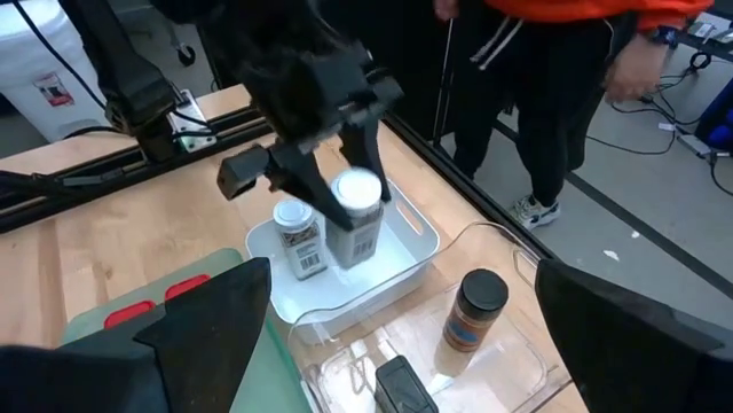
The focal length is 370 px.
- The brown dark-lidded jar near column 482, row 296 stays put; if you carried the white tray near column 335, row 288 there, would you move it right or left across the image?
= right
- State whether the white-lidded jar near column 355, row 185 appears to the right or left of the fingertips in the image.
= left
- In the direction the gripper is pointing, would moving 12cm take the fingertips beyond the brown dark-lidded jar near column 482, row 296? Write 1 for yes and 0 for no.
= 0
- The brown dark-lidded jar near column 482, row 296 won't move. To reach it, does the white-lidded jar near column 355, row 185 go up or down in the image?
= down
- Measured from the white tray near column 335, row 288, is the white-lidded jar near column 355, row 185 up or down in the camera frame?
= up
